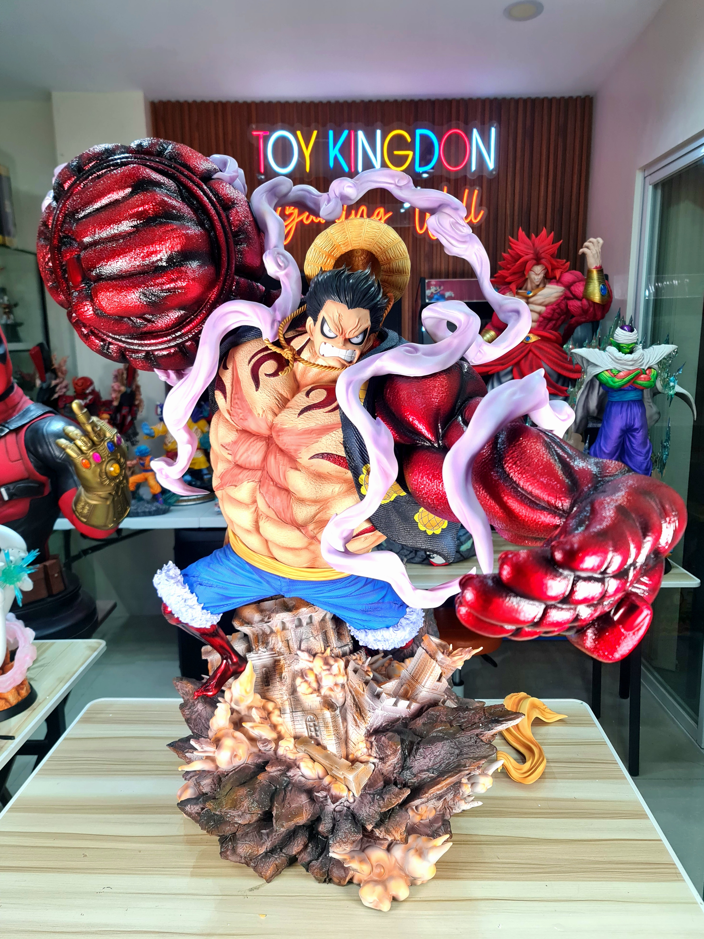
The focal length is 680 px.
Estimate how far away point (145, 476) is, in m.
2.849
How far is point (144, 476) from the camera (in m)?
2.849
